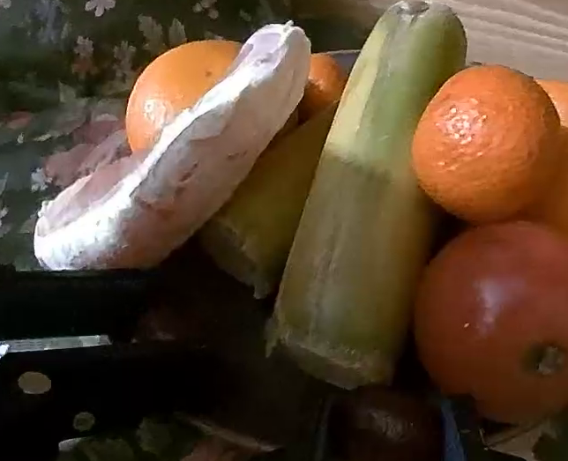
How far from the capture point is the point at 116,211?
0.140 m

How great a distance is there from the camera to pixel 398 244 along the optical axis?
12.7 cm

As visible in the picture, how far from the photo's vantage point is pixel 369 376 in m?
0.119

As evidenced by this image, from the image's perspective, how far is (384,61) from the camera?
0.478 feet

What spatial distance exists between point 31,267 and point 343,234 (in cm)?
14.1

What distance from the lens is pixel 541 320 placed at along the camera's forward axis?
0.101m

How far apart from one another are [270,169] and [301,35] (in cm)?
4.2

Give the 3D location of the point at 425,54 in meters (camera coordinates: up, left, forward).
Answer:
(0.050, -0.038, 0.145)

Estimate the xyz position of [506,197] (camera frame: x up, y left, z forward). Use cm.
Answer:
(0.8, -4.8, 11.3)

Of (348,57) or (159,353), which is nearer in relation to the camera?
(159,353)

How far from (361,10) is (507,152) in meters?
0.224

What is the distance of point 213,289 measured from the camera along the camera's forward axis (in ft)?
0.554

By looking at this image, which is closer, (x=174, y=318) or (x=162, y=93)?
(x=174, y=318)

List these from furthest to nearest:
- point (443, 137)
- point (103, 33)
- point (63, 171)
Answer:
point (103, 33), point (63, 171), point (443, 137)

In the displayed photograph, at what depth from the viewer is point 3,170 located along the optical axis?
254 millimetres

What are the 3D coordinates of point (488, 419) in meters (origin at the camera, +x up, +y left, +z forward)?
(-0.044, -0.047, 0.115)

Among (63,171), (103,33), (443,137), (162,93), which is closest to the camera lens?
(443,137)

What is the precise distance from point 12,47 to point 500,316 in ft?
0.944

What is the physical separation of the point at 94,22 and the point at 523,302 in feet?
0.839

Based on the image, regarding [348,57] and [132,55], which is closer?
[348,57]

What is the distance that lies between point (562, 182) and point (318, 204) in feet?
0.208

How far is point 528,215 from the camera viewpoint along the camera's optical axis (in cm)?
12.4

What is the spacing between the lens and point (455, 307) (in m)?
0.113
